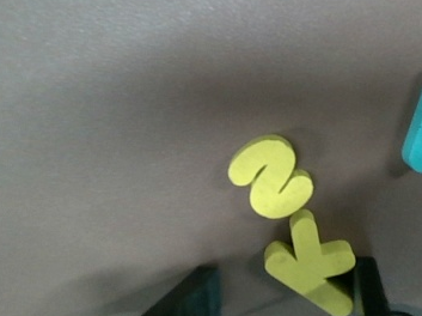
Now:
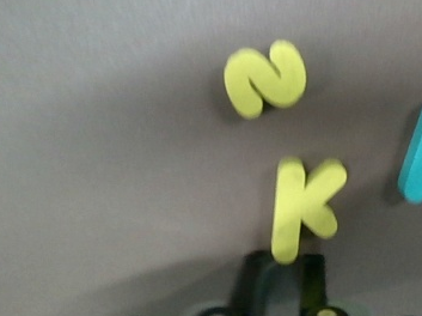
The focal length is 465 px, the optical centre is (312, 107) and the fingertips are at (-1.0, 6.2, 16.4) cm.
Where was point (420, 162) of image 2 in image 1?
out of view
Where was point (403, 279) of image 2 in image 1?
[408, 257]
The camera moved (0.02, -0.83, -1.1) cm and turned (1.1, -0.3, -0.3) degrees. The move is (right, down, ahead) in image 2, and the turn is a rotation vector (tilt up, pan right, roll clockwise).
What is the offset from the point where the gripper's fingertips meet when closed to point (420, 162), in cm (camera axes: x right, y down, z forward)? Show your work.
In image 1: out of view, so can't triangulate
Depth by eye: about 15.2 cm
Right of the camera = (x - centre x) * depth / focal length = (420 - 312) * 15.2 / 465 = 3.5 cm
Down from the camera = (y - centre y) * depth / focal length = (162 - 107) * 15.2 / 465 = 1.8 cm
Offset = (right, down, depth) - fingertips = (3.5, 1.8, 15.2) - (-1.0, 6.2, 16.4) = (4.5, -4.4, -1.2) cm
If I closed now, would that point be between the fingertips? no
